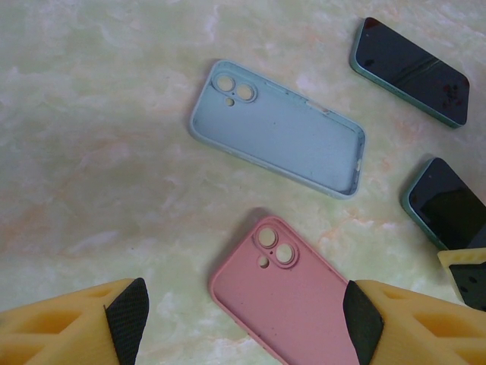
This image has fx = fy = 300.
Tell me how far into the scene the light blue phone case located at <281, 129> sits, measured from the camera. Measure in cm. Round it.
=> About 25 cm from the camera.
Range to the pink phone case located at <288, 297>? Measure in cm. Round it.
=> Somewhere near 22 cm.
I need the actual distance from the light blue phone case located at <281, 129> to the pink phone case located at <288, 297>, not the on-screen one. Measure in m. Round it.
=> The distance is about 0.13 m.
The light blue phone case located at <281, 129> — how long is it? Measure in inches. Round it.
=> It measures roughly 6 in.
